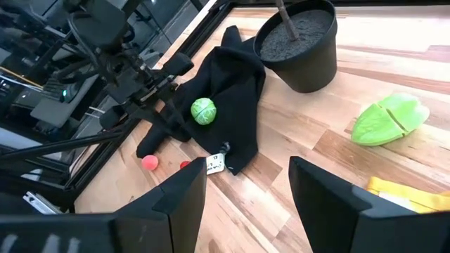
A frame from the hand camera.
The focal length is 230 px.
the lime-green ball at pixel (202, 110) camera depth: 45 centimeters
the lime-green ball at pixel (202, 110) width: 5 centimeters
